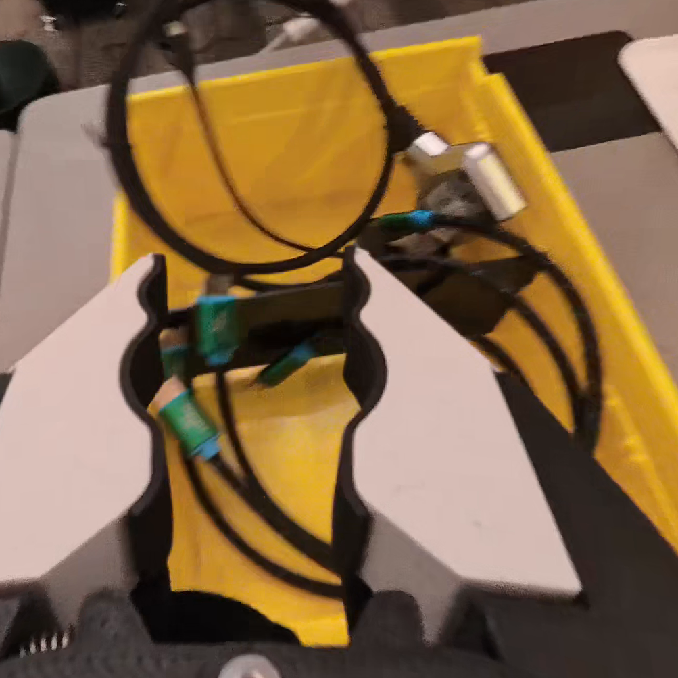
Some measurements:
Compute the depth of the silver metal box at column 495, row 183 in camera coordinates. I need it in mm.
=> 269 mm
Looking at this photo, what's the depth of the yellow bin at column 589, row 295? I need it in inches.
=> 10.0 in
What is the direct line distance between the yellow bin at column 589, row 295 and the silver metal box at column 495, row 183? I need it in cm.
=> 6.6 cm
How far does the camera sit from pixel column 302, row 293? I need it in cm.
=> 24.6 cm
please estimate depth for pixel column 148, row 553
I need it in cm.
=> 7.2 cm
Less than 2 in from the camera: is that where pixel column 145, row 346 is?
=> no
